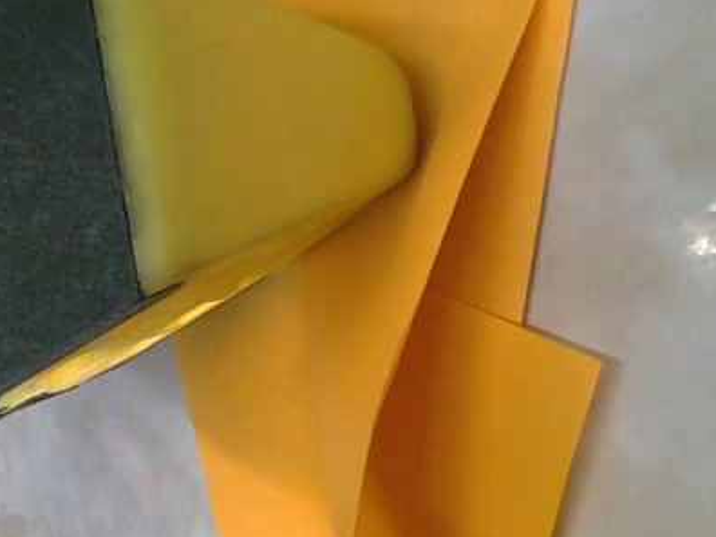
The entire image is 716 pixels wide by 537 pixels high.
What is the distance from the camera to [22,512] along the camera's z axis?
232 mm

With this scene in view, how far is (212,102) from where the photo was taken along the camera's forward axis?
0.240 ft

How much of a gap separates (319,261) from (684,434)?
0.058 metres

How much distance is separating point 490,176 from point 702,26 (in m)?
0.027

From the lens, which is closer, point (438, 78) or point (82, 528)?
point (438, 78)

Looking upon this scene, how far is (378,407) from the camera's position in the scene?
9.6cm

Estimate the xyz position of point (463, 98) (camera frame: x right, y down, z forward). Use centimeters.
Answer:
(1.3, -2.1, 8.8)

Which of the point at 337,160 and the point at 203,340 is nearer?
the point at 337,160

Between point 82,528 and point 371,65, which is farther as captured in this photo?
point 82,528

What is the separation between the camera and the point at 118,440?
17.1cm

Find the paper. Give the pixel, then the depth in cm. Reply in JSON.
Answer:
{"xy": [358, 259], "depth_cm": 10.1}

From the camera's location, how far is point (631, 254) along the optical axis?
7.3 cm

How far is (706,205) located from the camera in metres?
0.068

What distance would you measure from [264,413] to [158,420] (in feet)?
0.146

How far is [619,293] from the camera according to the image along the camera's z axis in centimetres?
7.4

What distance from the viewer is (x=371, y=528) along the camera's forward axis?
0.321 feet

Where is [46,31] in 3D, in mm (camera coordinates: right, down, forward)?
(-30, -23, 69)
